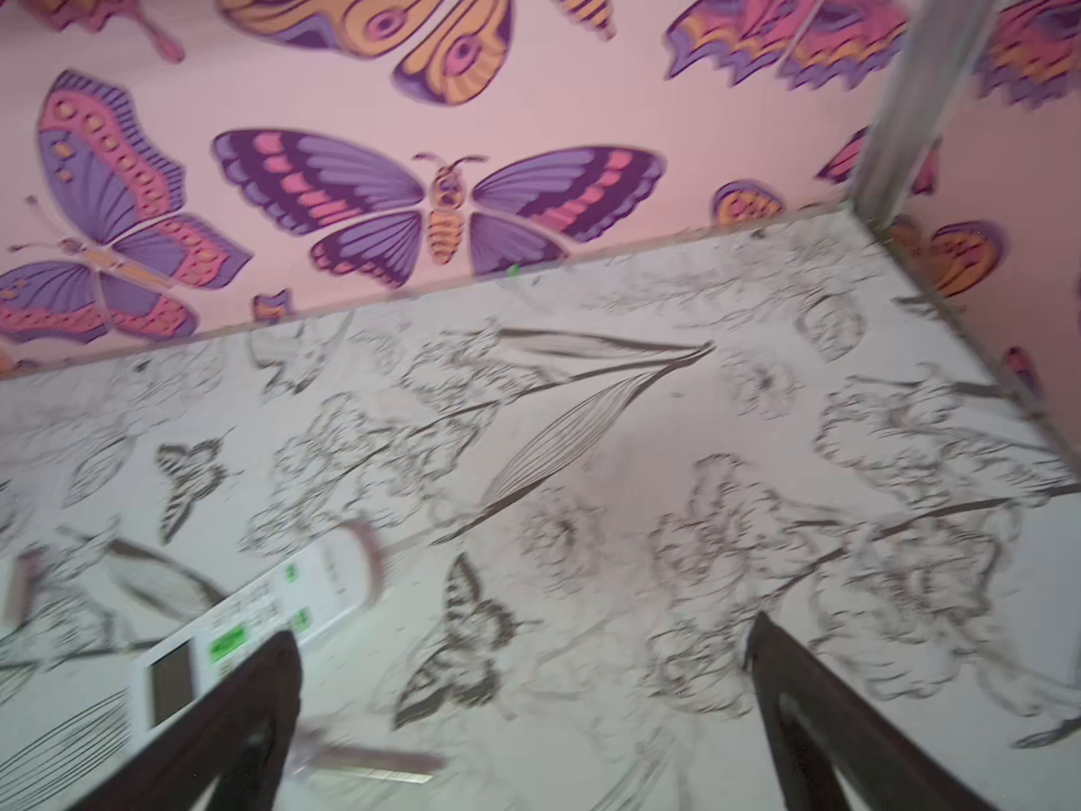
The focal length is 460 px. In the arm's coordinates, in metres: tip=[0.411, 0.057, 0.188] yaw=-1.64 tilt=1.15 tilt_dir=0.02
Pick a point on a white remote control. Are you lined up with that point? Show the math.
White remote control: at (317, 586)
Going straight down, the gripper lands at: (588, 732)
Error right in the picture ~ -0.169 m
Error up in the picture ~ 0.077 m
Picture right, in the arm's axes = (cos(yaw), sin(yaw)) = (cos(-1.64), sin(-1.64)) = (-0.069, -0.998)
Picture up, in the arm's axes = (-sin(yaw), cos(yaw)) = (0.998, -0.069)
Move = error right * picture right + error up * picture up = -0.169 * (-0.069, -0.998) + 0.077 * (0.998, -0.069) = (0.089, 0.163) m
Target = tip + move = (0.411, 0.057) + (0.089, 0.163) = (0.500, 0.220) m
Distance to move = sqrt(0.089**2 + 0.163**2) = 0.186 m
Lined up (within 0.02 m)? 0.186 >= 0.02, so no
